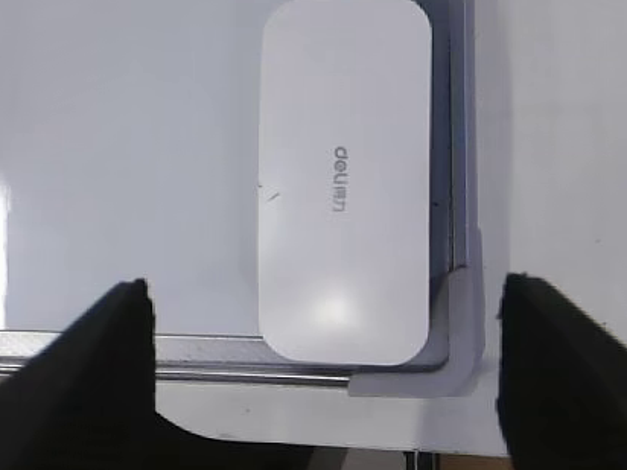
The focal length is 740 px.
**Checking: how far is the eraser seen at (344, 180) from my camera right now? Answer in millimetres.**
Roughly 260 mm

**Checking: how far is pixel (583, 332) from my camera right now? Answer in millimetres.**
Roughly 99 mm

**Checking: how far is pixel (47, 49) from my camera right now? Answer in millimetres.**
Roughly 313 mm

**Checking: how far is pixel (99, 359) from my camera right now? Answer in millimetres.**
Roughly 96 mm

**Checking: how far is pixel (244, 5) from my camera right now? Answer in millimetres.**
Roughly 297 mm

**Checking: how far is pixel (349, 134) from my camera right now? Answer in millimetres.**
Roughly 259 mm

**How far do you reckon pixel (244, 5) is from the eraser seen at (344, 180)? Answer in millimetres.**
Roughly 92 mm

